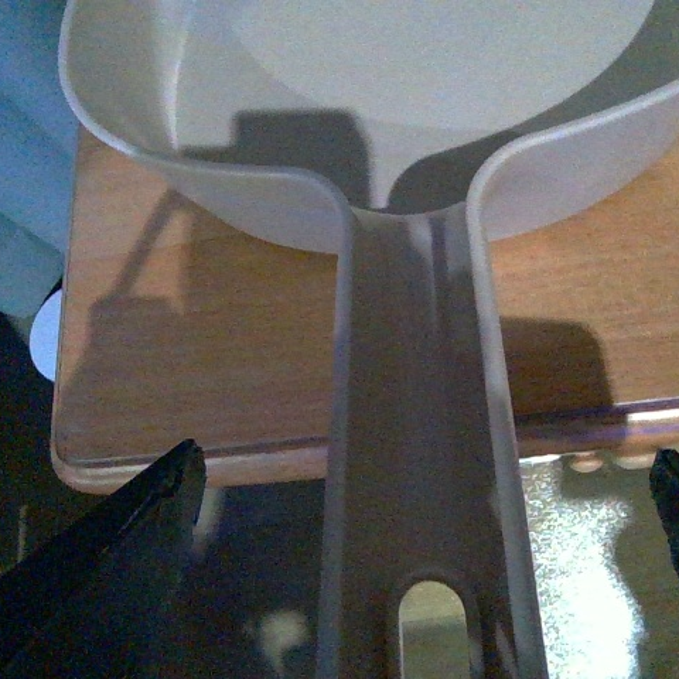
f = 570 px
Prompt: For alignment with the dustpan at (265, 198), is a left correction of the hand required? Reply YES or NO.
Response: YES

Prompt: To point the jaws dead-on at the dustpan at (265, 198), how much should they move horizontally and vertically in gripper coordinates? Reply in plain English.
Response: Aligning the claw with the dustpan at (265, 198) in the gripper's frame takes 36 millimetres to the left and 32 millimetres up.

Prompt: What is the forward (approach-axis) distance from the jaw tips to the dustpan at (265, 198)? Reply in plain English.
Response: The axial distance from the jaws to the dustpan at (265, 198) is 61 millimetres.

